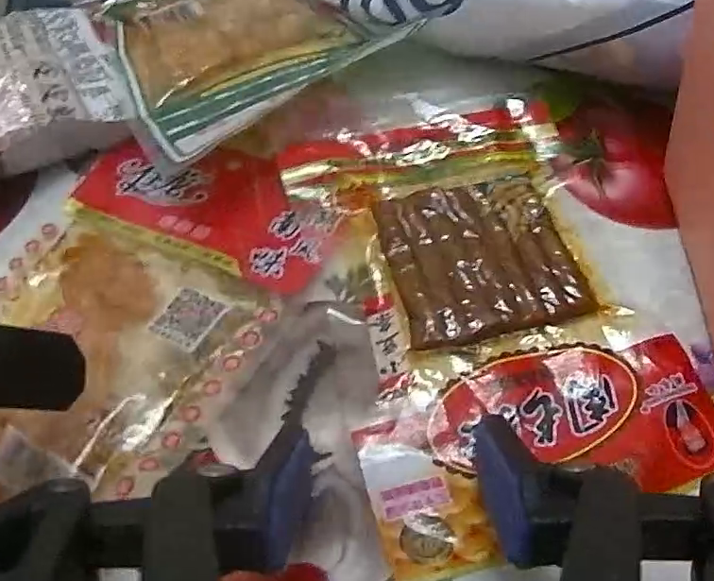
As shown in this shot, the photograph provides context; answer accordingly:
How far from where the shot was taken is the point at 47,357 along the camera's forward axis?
152 millimetres

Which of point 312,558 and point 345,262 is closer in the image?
point 312,558

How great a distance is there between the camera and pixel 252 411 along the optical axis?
0.608 feet

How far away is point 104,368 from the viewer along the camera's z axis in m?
0.196

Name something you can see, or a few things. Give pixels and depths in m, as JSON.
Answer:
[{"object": "strip-snack packet", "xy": [483, 268], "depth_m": 0.208}, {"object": "red-header packet", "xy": [171, 278], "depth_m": 0.216}]

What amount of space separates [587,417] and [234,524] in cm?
11.1

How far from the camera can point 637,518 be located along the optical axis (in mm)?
81

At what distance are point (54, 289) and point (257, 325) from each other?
7.3 cm

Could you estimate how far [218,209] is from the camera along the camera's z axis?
0.233 meters

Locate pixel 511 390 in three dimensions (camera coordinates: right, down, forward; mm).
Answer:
(40, 26, 181)

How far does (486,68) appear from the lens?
0.887 feet

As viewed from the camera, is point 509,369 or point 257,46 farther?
point 257,46

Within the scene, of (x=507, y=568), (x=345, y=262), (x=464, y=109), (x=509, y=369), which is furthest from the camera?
(x=464, y=109)

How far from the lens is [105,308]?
0.210 meters

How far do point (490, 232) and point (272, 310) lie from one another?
0.072m

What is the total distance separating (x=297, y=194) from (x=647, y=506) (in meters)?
0.170

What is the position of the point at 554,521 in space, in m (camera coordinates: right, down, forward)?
(0.028, 0.033, 0.093)

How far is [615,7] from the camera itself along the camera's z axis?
21.2 centimetres
